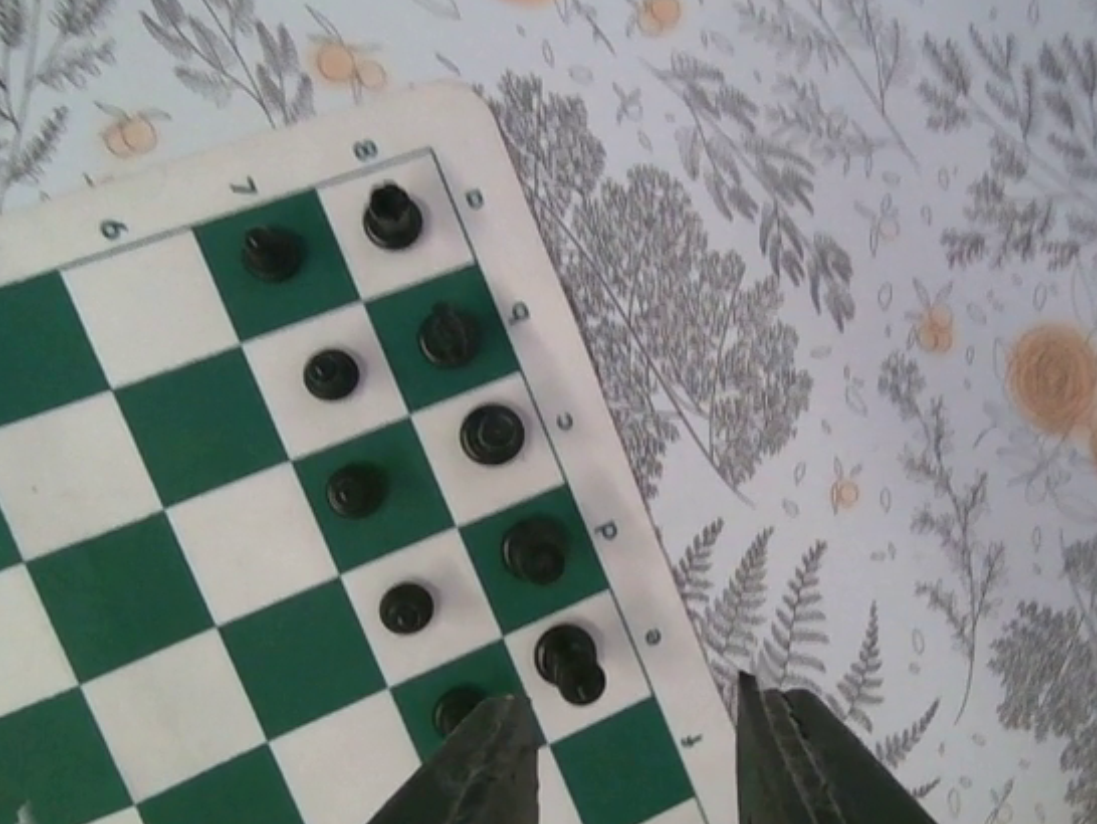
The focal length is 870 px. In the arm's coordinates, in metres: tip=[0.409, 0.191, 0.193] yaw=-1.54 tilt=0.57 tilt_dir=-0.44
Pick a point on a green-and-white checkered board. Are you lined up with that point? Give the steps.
Green-and-white checkered board: pixel (111, 698)
Going straight down, the gripper lands at: (504, 580)
Error right in the picture ≈ -0.110 m
Error up in the picture ≈ -0.030 m
Picture right, in the arm's axes = (cos(yaw), sin(yaw)) = (cos(-1.54), sin(-1.54)) = (0.031, -1.000)
Picture up, in the arm's axes = (-sin(yaw), cos(yaw)) = (1.000, 0.031)
Move = error right × picture right + error up × picture up = -0.110 × (0.031, -1.000) + (-0.030) × (1.000, 0.031) = (-0.033, 0.109) m
New position = tip + move = (0.409, 0.191) + (-0.033, 0.109) = (0.376, 0.300) m
Length of the move = √((-0.033)² + 0.109²) = 0.114 m
Lined up (within 0.02 m)? 0.114 ≥ 0.02, so no
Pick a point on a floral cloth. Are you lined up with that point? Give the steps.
Floral cloth: pixel (1057, 469)
Going straight down, the gripper lands at: (504, 580)
Error right in the picture ≈ 0.201 m
Error up in the picture ≈ 0.034 m
Picture right, in the arm's axes = (cos(yaw), sin(yaw)) = (cos(-1.54), sin(-1.54)) = (0.031, -1.000)
Picture up, in the arm's axes = (-sin(yaw), cos(yaw)) = (1.000, 0.031)
Move = error right × picture right + error up × picture up = 0.201 × (0.031, -1.000) + 0.034 × (1.000, 0.031) = (0.040, -0.200) m
New position = tip + move = (0.409, 0.191) + (0.040, -0.200) = (0.449, -0.009) m
Length of the move = √(0.040² + (-0.200)²) = 0.204 m
Lined up (within 0.02 m)? 0.204 ≥ 0.02, so no
